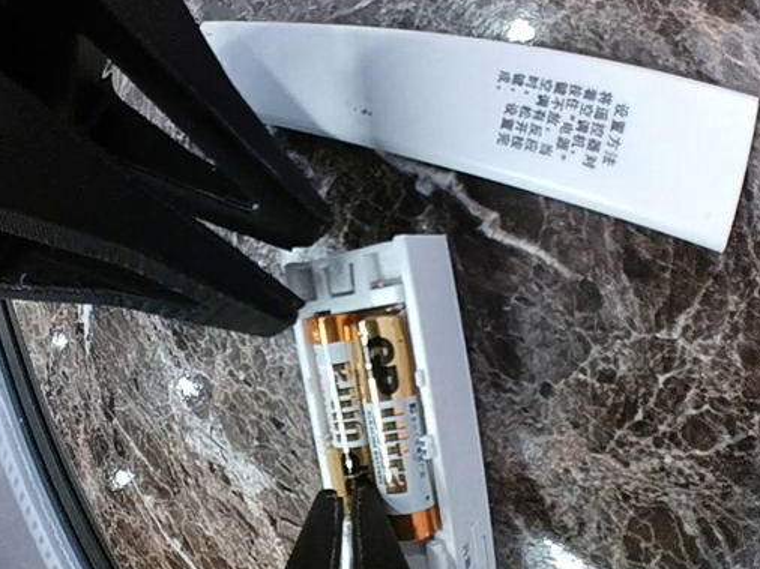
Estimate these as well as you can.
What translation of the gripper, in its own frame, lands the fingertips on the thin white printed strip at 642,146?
5.2 centimeters to the right, 6.9 centimeters up and 1.8 centimeters forward
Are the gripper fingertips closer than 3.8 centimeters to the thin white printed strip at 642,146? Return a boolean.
False
